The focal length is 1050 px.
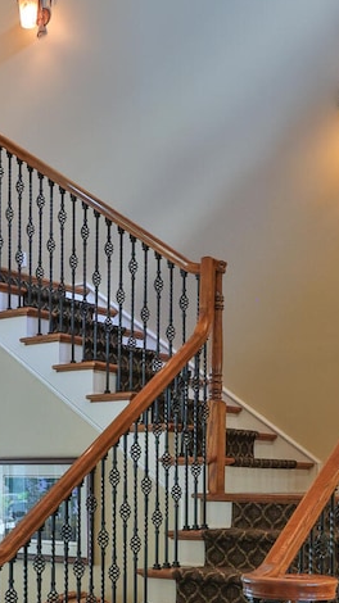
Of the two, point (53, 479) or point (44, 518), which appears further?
point (53, 479)

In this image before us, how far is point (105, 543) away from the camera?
17.8 feet

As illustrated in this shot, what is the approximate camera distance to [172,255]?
6.31 metres

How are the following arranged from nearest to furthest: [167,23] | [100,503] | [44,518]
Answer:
1. [44,518]
2. [100,503]
3. [167,23]

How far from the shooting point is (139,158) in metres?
7.58

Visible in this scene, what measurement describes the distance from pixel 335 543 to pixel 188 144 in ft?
12.0

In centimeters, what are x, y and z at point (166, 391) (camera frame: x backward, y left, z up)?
(-556, 2, -47)

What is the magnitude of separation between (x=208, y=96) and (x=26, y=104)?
72.8 inches

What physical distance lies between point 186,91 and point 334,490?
4015mm

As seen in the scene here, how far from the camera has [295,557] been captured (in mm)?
3755

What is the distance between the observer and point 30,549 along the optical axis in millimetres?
6582

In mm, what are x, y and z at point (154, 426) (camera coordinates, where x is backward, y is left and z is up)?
(-5703, 83, -673)

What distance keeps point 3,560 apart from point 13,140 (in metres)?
4.92

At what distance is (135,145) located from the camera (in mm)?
7614

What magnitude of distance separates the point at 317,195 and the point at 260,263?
594 millimetres

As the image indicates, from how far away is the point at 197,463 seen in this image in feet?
18.2

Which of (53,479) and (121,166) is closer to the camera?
(53,479)

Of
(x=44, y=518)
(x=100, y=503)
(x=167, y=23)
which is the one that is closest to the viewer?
(x=44, y=518)

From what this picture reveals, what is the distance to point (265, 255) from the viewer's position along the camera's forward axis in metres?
6.86

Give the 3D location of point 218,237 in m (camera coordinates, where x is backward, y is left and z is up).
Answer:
(-7.09, -0.33, 0.43)

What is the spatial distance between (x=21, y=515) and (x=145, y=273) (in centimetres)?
178

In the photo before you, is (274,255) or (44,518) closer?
(44,518)

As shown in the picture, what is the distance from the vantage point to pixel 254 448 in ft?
21.4
